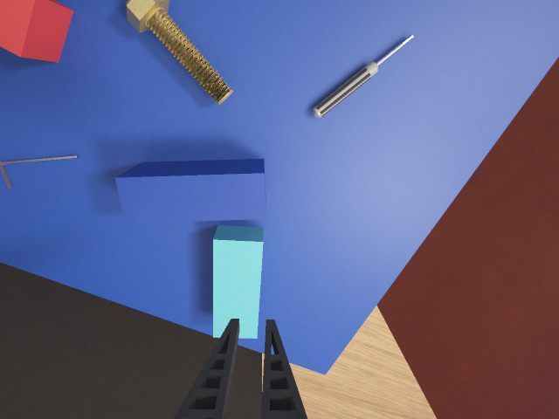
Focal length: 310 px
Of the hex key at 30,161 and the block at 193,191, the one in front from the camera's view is the block.
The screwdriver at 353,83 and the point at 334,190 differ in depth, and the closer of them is the screwdriver at 353,83.
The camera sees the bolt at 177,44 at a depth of 9.8 inches.
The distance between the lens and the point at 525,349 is 15.6 inches.
